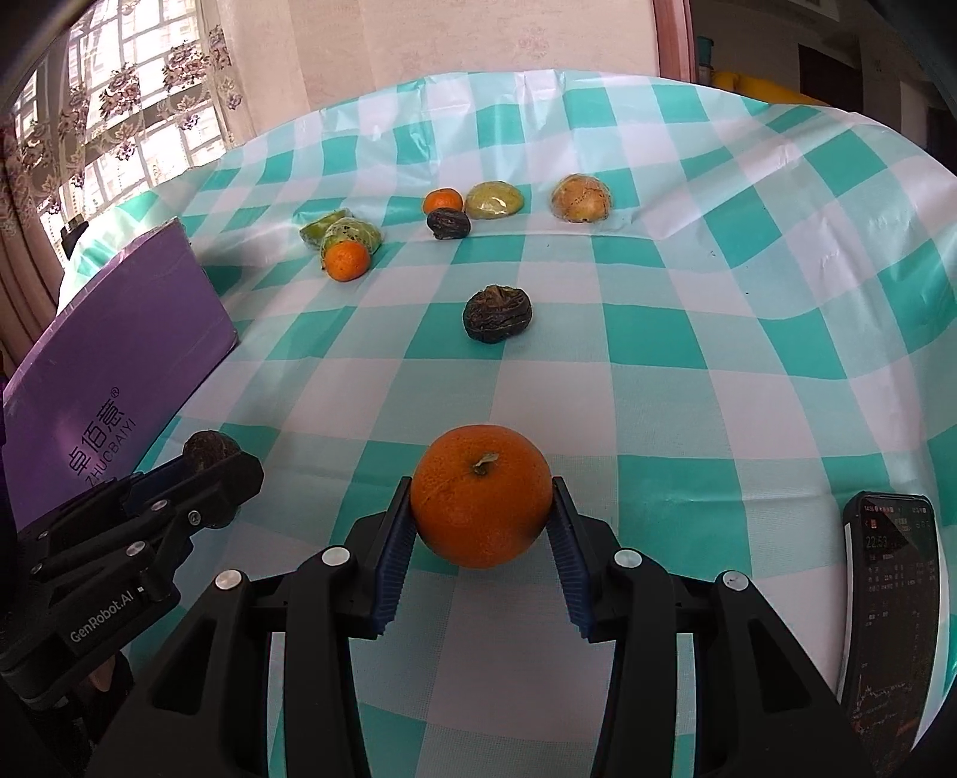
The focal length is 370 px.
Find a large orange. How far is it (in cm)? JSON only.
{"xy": [479, 495], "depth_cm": 9.3}
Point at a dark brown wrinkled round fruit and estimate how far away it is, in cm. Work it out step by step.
Location: (496, 314)
Endpoints: (464, 325), (529, 299)
Apparent size = √((529 - 464)² + (325 - 299)²) = 70 px
True size ≈ 3.9 cm
Distance from the camera = focal length × true size / apparent size = 370 × 3.9 / 70 = 20.6 cm
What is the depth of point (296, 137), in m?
0.387
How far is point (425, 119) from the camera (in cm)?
35.8
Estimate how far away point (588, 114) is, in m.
0.310
